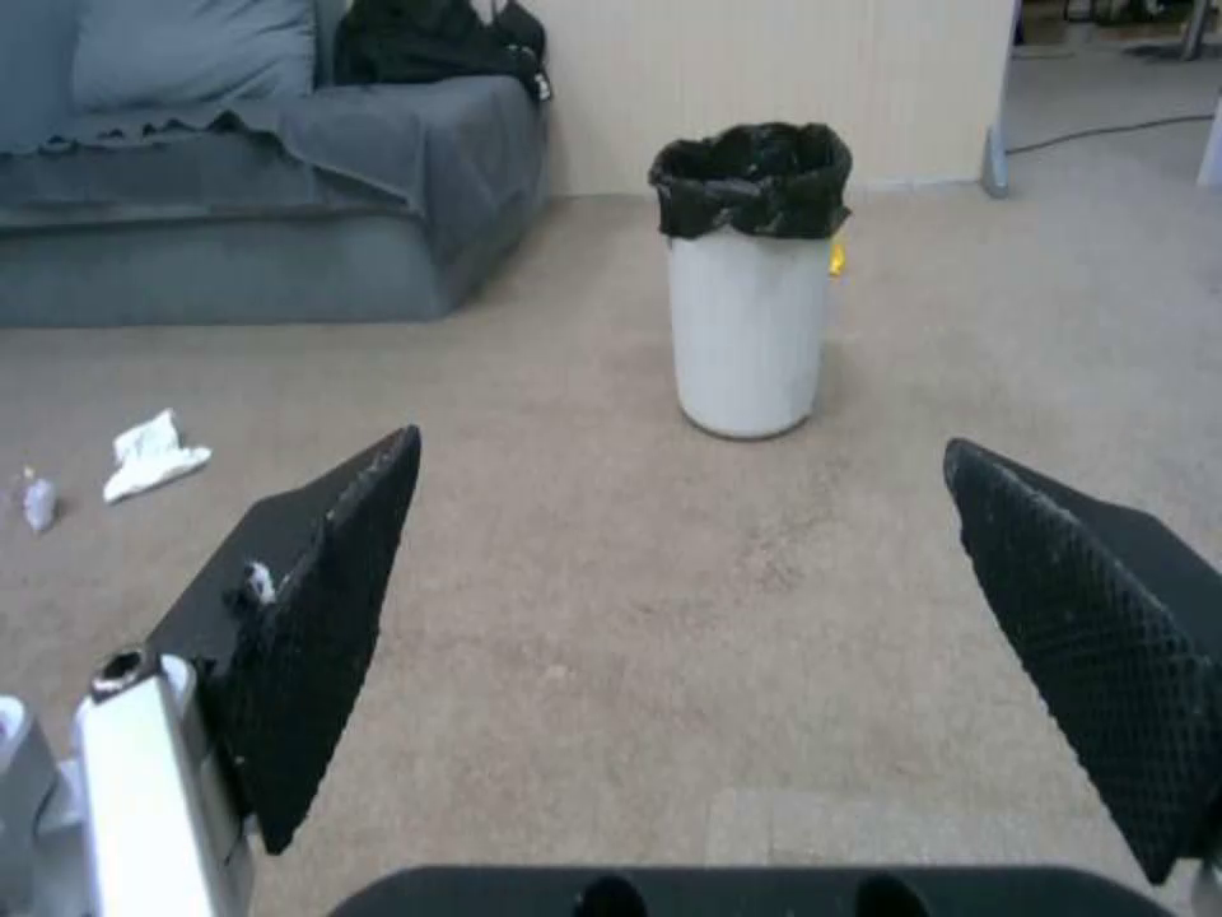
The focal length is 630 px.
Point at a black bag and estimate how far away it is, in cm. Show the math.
Location: (707, 195)
Opposite edges: (649, 181), (845, 181)
Size in pixels = 845 − 649 = 196 px
Real size ≈ 22.8 cm
Distance = focal length × real size ÷ size in pixels = 630 × 22.8 ÷ 196 = 73.3 cm
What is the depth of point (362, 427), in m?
0.942
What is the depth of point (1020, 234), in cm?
127.0
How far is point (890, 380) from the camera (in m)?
0.886
